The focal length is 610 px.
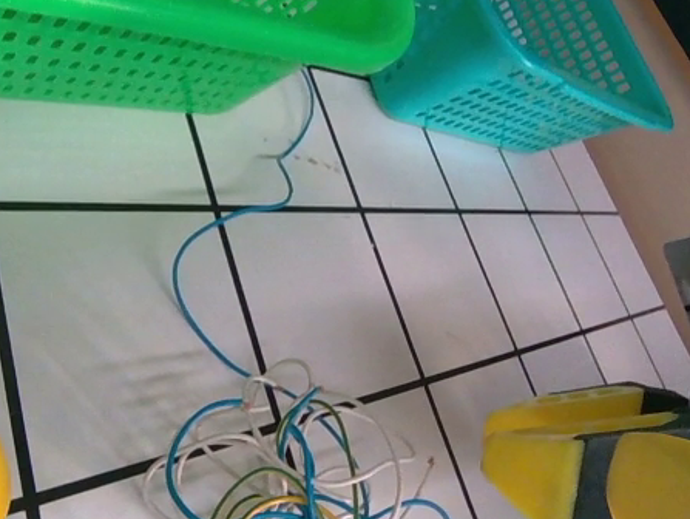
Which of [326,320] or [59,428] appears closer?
[59,428]

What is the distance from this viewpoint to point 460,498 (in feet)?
1.01

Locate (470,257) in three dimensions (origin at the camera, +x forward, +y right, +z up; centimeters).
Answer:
(40.8, 8.1, 0.2)

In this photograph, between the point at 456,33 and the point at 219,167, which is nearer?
the point at 219,167

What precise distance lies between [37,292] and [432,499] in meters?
0.20

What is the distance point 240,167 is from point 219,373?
0.11 m

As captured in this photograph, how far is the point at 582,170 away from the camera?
2.024ft

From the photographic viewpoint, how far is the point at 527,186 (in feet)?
1.69

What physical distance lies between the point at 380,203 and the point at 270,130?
3.19 inches

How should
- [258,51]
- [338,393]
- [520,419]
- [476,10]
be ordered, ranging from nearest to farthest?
[258,51], [520,419], [338,393], [476,10]

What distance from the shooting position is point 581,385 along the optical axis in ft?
1.44

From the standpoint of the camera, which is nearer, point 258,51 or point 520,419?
point 258,51

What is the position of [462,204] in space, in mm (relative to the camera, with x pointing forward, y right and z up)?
(429, 80, 38)

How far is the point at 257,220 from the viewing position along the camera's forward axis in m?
0.29

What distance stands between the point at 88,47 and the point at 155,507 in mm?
154

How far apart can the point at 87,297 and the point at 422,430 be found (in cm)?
17.6

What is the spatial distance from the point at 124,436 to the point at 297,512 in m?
0.07

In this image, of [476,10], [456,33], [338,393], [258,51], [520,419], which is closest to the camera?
[258,51]

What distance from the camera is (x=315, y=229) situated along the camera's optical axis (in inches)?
12.42

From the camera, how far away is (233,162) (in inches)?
11.62

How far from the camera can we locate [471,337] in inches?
14.57

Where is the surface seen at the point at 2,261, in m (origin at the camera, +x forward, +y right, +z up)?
(0.200, -0.117, -0.001)

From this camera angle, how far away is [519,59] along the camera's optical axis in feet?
1.03
